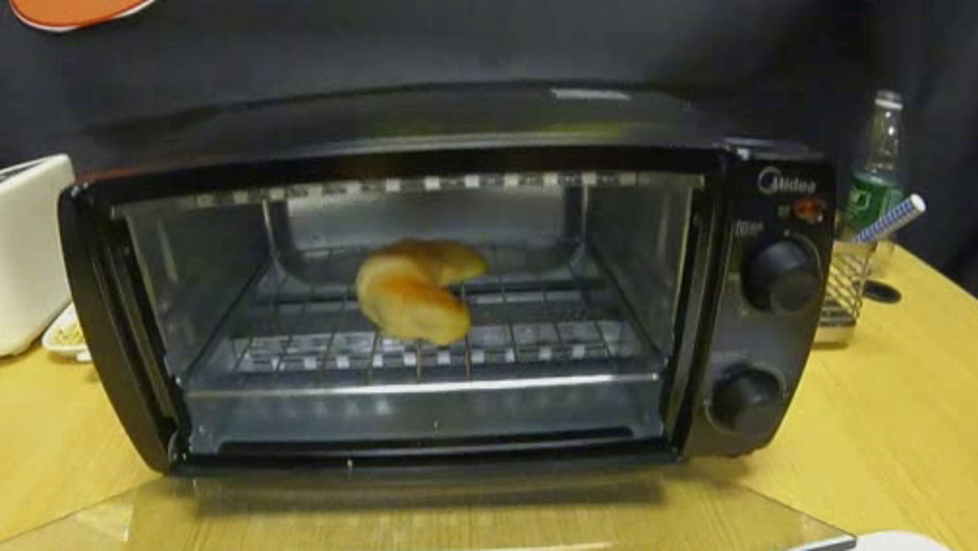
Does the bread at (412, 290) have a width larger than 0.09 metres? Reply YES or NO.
NO
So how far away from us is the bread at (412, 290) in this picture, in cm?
32.2 centimetres
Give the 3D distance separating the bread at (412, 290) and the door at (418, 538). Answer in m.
0.144 metres
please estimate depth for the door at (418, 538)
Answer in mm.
288 millimetres
